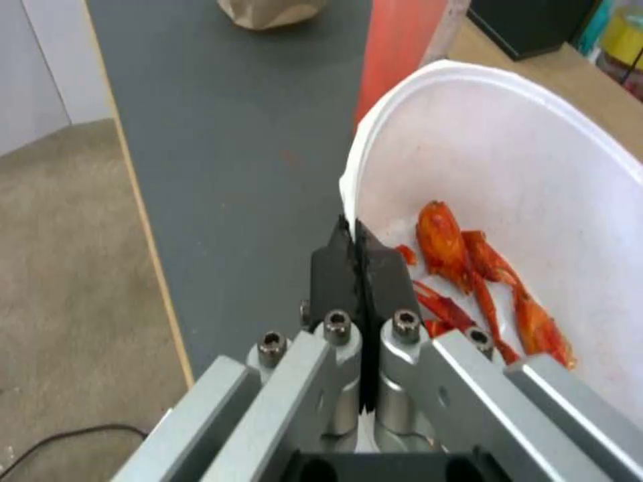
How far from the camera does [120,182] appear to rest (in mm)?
1170

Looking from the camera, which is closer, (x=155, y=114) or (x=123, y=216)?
(x=155, y=114)

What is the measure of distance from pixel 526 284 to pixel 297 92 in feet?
0.787

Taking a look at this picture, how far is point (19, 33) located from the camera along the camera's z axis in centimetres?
106.0

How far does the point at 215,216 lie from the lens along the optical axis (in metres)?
0.255

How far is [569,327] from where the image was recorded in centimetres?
20.8

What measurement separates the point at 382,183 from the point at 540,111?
0.103 meters

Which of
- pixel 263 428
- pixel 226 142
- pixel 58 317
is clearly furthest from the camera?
pixel 58 317

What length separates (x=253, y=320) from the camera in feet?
0.740

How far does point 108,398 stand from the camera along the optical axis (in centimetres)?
87.2

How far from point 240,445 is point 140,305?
3.566 feet

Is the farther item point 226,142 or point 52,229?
point 52,229

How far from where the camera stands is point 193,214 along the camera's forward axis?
0.253 metres

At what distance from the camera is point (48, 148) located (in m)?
1.190

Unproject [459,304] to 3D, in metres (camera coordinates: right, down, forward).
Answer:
(0.096, 0.034, 0.226)

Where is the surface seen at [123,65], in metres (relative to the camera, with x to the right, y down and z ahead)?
(-0.192, -0.126, 0.311)

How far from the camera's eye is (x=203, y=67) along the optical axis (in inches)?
12.79

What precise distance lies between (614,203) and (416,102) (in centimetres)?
12.7

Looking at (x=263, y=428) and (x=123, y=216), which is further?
(x=123, y=216)

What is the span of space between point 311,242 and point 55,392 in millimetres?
975

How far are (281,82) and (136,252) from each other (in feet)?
3.092

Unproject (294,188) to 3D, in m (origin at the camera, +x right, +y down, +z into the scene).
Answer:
(-0.024, -0.032, 0.278)

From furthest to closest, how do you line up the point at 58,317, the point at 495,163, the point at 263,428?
1. the point at 58,317
2. the point at 495,163
3. the point at 263,428
